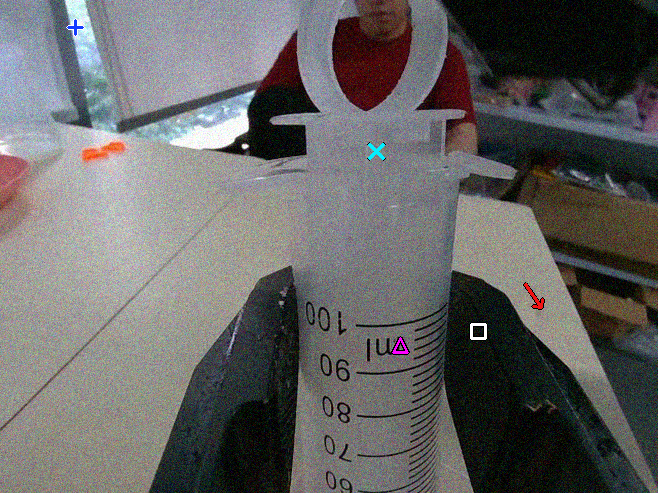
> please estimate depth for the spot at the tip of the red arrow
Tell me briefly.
Looks like 37.8 centimetres.
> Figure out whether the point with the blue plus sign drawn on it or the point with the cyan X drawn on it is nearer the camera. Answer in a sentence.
The point with the cyan X drawn on it is closer to the camera.
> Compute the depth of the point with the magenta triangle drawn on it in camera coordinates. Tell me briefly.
Around 7.8 centimetres.
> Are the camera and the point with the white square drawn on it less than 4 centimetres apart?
No.
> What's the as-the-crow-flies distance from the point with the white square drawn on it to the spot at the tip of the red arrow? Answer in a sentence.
My estimate is 35.2 centimetres.
